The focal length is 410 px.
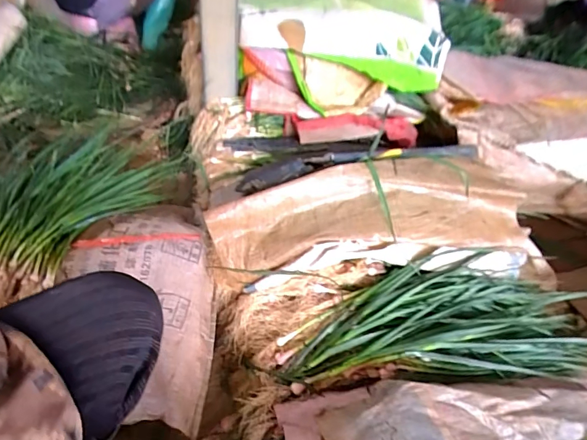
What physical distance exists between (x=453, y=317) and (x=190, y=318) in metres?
0.433

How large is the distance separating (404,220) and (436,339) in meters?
0.198

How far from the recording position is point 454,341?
688mm

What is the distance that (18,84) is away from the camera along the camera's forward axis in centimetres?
127.2

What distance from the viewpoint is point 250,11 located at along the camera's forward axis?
933mm

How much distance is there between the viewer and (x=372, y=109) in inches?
39.93

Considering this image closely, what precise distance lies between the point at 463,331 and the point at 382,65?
0.592m

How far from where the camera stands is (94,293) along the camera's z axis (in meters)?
0.360

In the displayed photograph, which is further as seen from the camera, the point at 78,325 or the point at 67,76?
the point at 67,76

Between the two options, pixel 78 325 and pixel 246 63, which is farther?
pixel 246 63

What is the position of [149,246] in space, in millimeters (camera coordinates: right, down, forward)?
(-257, 47, 720)

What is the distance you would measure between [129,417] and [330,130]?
688 mm

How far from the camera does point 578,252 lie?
1.123m

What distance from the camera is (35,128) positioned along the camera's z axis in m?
1.266

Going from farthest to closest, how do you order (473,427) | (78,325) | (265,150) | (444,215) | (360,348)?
(265,150) → (444,215) → (360,348) → (473,427) → (78,325)

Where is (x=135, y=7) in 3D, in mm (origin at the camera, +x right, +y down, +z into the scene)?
(-667, -894, 1694)

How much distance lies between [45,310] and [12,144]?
113.3 centimetres

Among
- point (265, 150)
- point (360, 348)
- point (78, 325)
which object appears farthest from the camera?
point (265, 150)

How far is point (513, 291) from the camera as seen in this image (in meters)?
0.775

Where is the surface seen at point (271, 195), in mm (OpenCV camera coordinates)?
(-39, -42, 711)

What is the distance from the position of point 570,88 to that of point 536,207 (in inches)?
13.52

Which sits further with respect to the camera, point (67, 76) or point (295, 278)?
point (67, 76)

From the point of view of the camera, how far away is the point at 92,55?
1.408 meters
